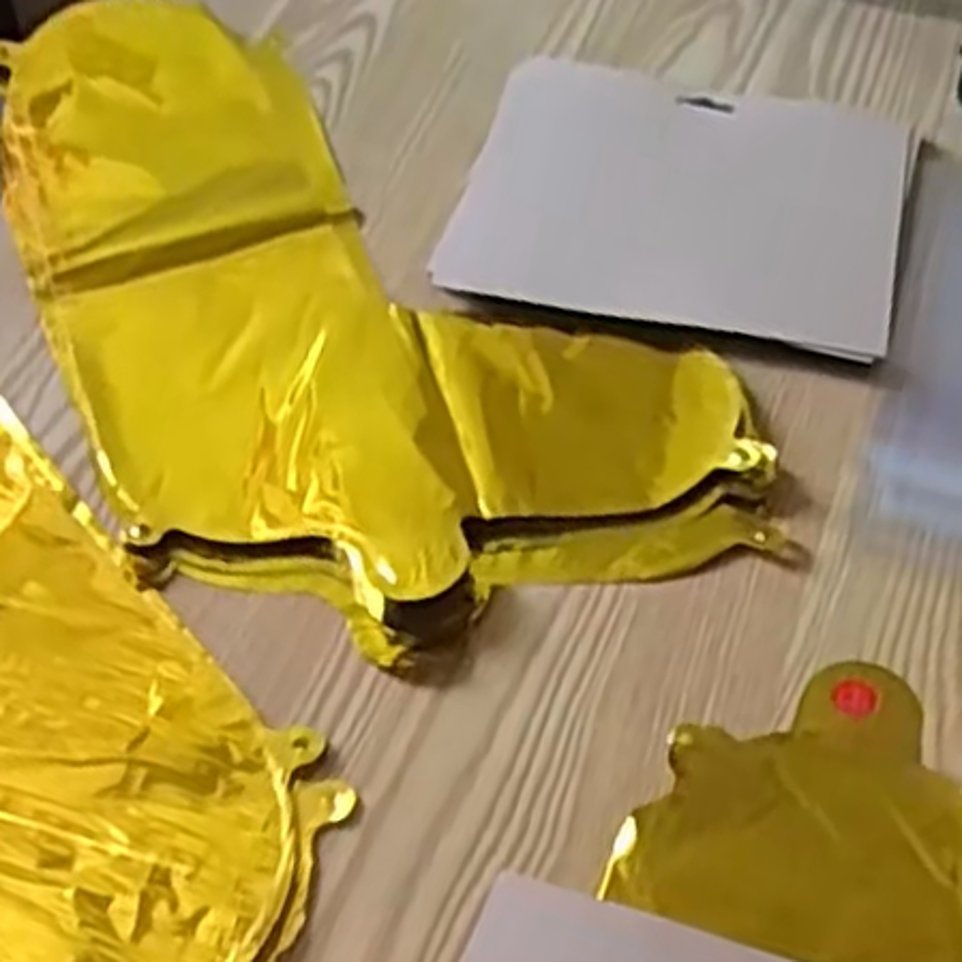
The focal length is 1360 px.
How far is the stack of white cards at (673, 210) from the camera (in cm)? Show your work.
Edge pixels: (468, 176), (900, 250)
True span ≈ 19.6 cm
Span in pixels = √((900 - 468)² + (250 - 176)²) = 438 px
Distance from the camera = focal length · true span / span in pixels = 1360 · 19.6 / 438 = 60.9 cm
